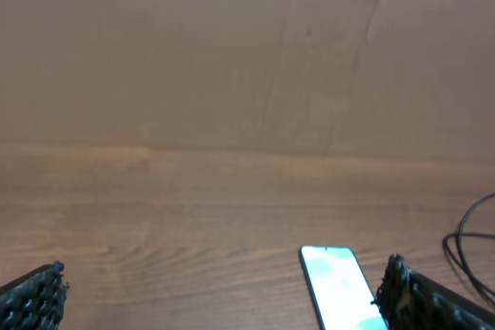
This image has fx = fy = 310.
1. How far does the hand need to go straight ahead to be even with the phone near (351, 321)?
A: 4.6 centimetres
B: 16.9 centimetres
C: 8.8 centimetres
B: 16.9 centimetres
2. In the left-right direction, how far is the phone near (351, 321) from the fingers?
A: 15.6 centimetres to the right
B: 15.6 centimetres to the left
A: 15.6 centimetres to the right
3. tell me up or down in the wrist image to point at the phone near (351, 321)
A: down
B: up
A: down
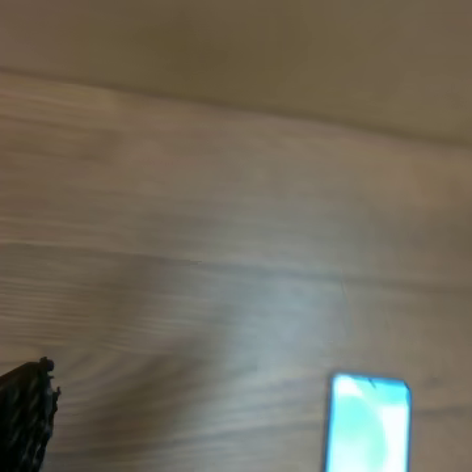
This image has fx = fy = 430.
4. How far does the hand need to go straight ahead to be even with the phone near (369, 411)?
A: 30.2 centimetres
B: 9.7 centimetres
C: 20.7 centimetres
D: 14.1 centimetres
C: 20.7 centimetres
5. In the left-right direction, how far is the phone near (369, 411) from the fingers?
A: 10.1 centimetres to the left
B: 10.1 centimetres to the right
B: 10.1 centimetres to the right
6. tell me up or down in the wrist image to point at the phone near (369, 411)
A: up
B: down
B: down
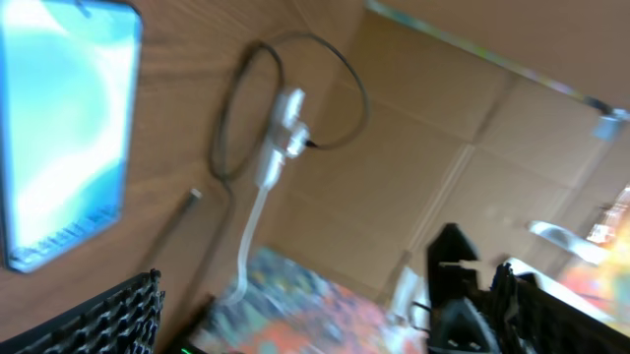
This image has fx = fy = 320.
7. How far does the hand need to go straight ahead to be even with the phone near (71, 39)?
A: 35.0 centimetres
B: 22.9 centimetres
C: 9.8 centimetres
D: 15.0 centimetres
C: 9.8 centimetres
8. In the left-right direction, how far is the phone near (71, 39) from the fingers?
A: 11.9 centimetres to the left
B: 11.9 centimetres to the right
A: 11.9 centimetres to the left
9. tell me up or down in the wrist image to point at the phone near (71, 39)
A: down
B: up
B: up
